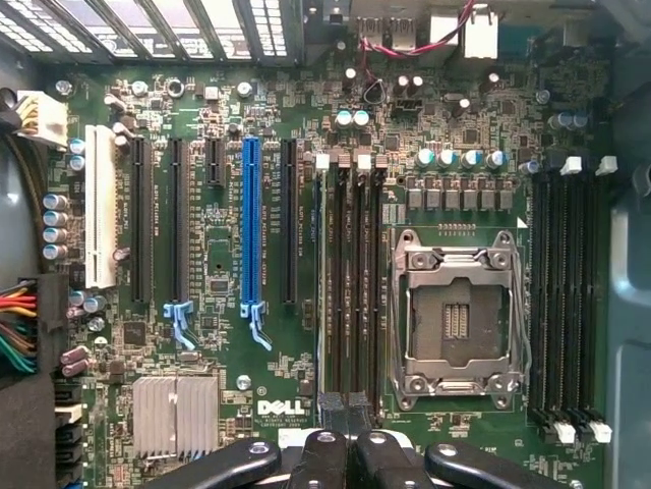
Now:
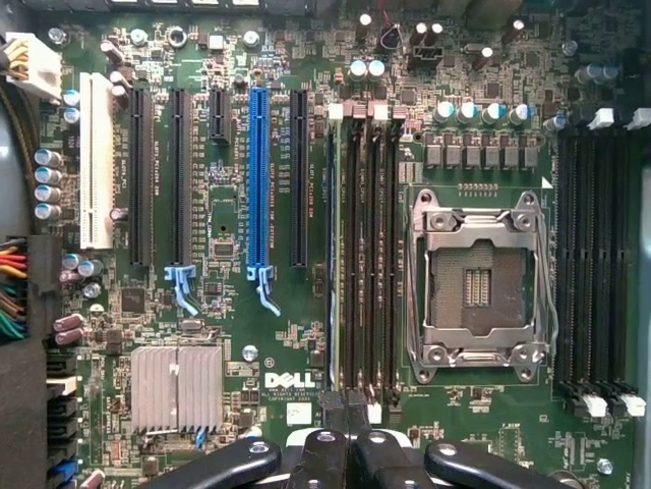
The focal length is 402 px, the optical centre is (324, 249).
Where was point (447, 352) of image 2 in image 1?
[427, 382]
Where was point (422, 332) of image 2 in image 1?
[404, 363]
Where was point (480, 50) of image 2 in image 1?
[458, 100]
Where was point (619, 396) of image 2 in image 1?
[588, 424]
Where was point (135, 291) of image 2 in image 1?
[137, 325]
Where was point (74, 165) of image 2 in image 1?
[80, 208]
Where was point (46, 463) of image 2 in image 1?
[55, 486]
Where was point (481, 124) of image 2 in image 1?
[460, 168]
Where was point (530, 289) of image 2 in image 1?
[506, 323]
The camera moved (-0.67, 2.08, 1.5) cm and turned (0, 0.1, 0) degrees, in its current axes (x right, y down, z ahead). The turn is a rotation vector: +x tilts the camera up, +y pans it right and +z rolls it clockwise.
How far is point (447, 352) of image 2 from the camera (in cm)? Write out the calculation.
In image 1: (427, 382)
Lens distortion: small
With the camera's turn undone = (427, 382) rotated by (0, -0.1, 0) degrees = (426, 382)
Shift in y = 382 - 352 = 30 px
Pixels from centre = 382 - 249 = 133 px
Depth = (focal length · move down - pixels from centre · move ahead) / shift = (402 · 2.08 - 133 · 1.5) / 30 = (836.16 - 199.5) / 30 = 636.66 / 30 = 21.2 cm
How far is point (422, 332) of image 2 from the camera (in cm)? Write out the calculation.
In image 1: (404, 363)
Lens distortion: small
With the camera's turn undone = (404, 363) rotated by (0, -0.1, 0) degrees = (403, 363)
Shift in y = 363 - 332 = 31 px
Pixels from centre = 363 - 249 = 114 px
Depth = (focal length · move down - pixels from centre · move ahead) / shift = (402 · 2.08 - 114 · 1.5) / 31 = (836.16 - 171) / 31 = 665.16 / 31 = 21.5 cm
